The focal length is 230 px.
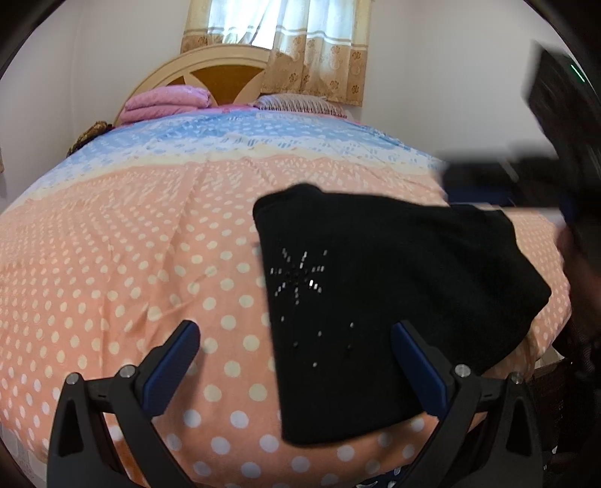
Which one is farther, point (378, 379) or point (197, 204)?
point (197, 204)

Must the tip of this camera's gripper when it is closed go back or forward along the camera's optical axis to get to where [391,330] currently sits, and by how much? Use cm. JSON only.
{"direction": "back", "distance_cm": 2.2}

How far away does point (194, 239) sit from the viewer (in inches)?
7.63

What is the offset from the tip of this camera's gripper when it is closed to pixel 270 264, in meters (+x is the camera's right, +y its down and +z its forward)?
(-0.014, -0.031, 0.009)

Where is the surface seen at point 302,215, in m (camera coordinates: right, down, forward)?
(0.006, -0.030, 0.160)

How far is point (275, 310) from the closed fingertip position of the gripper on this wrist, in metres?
0.01

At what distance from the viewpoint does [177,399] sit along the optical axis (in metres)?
0.10

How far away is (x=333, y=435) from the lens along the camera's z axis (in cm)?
8.4

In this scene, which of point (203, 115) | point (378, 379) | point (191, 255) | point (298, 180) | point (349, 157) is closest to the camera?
point (378, 379)

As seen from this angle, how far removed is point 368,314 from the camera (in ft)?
0.40

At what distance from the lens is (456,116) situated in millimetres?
1129

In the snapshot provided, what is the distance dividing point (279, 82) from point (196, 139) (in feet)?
4.42

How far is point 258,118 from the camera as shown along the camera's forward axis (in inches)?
34.65

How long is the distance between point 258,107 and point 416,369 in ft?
5.13

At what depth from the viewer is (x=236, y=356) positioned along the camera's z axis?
0.400ft

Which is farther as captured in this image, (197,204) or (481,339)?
(197,204)

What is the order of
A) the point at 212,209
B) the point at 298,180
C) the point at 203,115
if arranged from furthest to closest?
the point at 203,115 → the point at 298,180 → the point at 212,209

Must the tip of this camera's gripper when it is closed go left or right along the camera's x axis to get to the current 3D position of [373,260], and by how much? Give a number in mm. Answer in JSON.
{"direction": "right", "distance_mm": 50}

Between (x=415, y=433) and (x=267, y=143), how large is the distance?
0.55 m

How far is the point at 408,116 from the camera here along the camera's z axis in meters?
1.63

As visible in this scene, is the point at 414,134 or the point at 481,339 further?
the point at 414,134

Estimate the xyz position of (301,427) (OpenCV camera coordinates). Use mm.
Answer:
(4, 81, 89)

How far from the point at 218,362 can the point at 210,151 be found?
43.9 centimetres

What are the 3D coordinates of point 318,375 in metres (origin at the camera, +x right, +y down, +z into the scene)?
(0.012, 0.057, 0.102)

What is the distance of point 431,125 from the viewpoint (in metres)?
1.41

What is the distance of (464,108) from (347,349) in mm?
1861

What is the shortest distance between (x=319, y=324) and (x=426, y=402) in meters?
0.07
